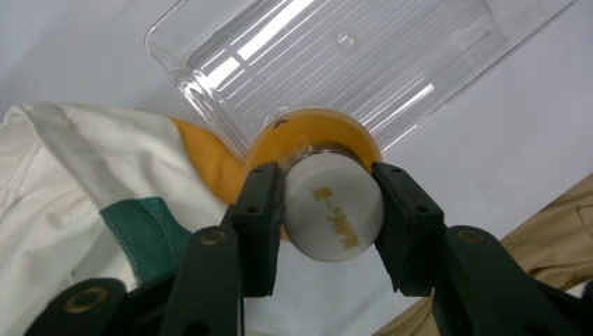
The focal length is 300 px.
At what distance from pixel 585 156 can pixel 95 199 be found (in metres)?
0.435

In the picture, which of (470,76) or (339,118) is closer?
(339,118)

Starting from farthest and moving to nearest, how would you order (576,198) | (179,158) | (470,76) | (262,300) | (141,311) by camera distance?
(576,198), (262,300), (470,76), (179,158), (141,311)

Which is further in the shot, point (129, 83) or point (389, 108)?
point (389, 108)

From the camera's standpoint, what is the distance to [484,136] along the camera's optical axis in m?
0.297

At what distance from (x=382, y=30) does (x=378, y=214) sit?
23.1 centimetres

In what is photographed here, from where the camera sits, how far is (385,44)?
0.887 ft

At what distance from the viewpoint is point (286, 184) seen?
0.299 ft

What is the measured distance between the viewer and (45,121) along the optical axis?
0.162 m

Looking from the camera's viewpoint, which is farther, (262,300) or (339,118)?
(262,300)

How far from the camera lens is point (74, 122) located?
0.175 m

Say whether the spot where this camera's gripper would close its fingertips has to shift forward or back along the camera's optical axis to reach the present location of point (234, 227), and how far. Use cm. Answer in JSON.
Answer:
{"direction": "back", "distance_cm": 3.9}

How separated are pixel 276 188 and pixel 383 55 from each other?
227 mm

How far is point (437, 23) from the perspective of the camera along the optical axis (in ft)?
0.889

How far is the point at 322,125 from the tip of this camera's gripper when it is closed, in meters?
0.022

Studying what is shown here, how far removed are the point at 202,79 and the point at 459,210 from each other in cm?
28.2

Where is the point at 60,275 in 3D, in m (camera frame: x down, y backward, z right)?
(0.075, -0.210, -0.164)

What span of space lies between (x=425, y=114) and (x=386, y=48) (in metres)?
0.072

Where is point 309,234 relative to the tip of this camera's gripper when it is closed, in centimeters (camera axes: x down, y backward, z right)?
(1.3, 2.4, -0.6)

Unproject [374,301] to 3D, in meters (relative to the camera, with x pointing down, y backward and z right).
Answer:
(0.144, -0.324, 0.085)

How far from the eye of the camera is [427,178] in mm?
301

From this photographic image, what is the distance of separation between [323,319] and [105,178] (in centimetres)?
26.1

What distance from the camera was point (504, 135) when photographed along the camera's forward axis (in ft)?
0.982

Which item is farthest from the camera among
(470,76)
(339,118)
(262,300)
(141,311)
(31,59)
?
(262,300)

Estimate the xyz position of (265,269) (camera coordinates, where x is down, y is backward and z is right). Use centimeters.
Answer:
(2.5, -7.6, -0.7)

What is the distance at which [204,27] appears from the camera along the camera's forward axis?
9.95 inches

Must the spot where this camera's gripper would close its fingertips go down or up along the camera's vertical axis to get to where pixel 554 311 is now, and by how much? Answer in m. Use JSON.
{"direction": "down", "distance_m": 0.017}
